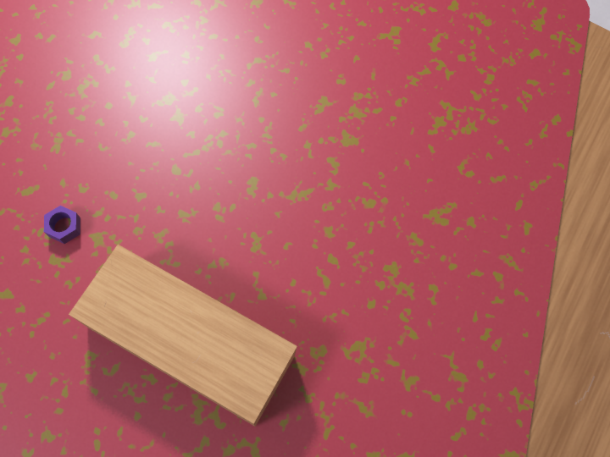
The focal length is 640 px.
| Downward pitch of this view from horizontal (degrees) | 70 |
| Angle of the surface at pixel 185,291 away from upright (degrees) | 90 |
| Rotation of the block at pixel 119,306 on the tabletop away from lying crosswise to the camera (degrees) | 29 |
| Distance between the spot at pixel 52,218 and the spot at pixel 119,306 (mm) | 73 |
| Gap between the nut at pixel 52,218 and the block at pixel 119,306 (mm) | 32 |
